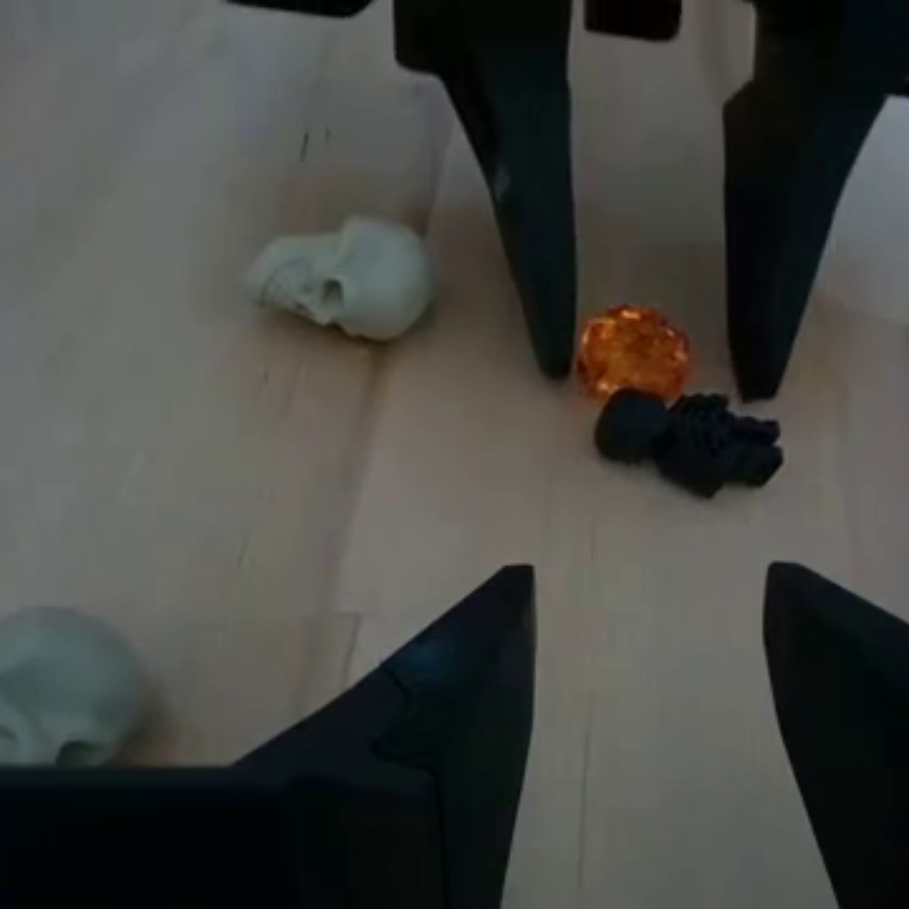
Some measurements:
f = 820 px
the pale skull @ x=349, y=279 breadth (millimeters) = 21
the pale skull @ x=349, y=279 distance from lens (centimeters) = 15
